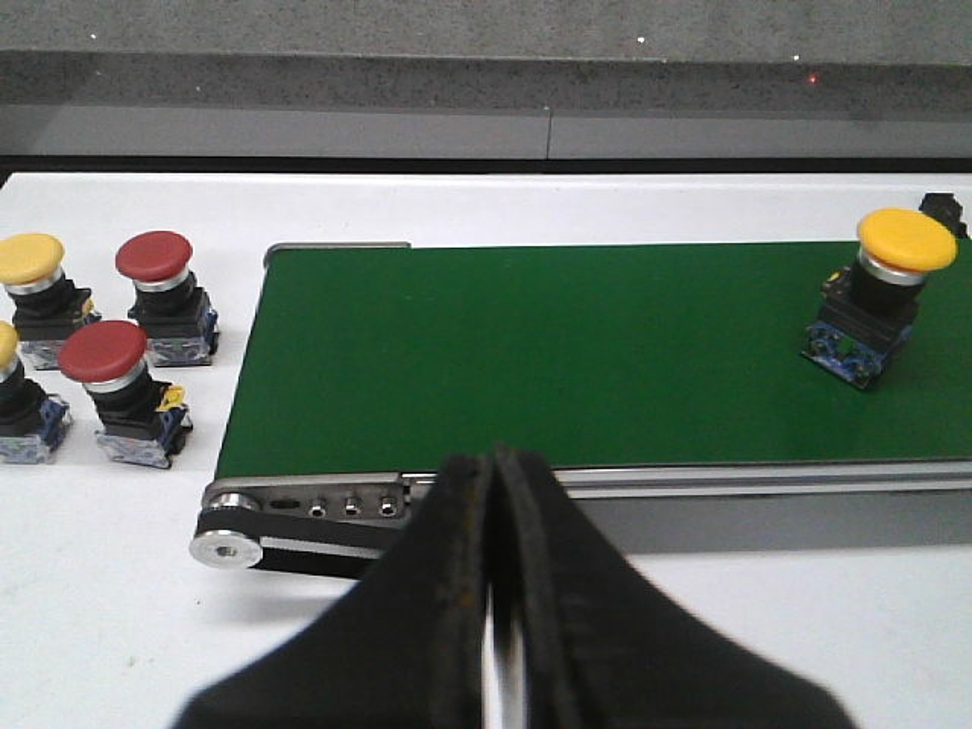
[request] need width of the red button near 102,350
[reply] 3.6 cm
[request] Give the depth of the red button near 102,350 relative to the camera.
[reply] 34.2 cm
[request] Checking: how far is the red button near 102,350 from the yellow button near 899,236?
[reply] 35.2 cm
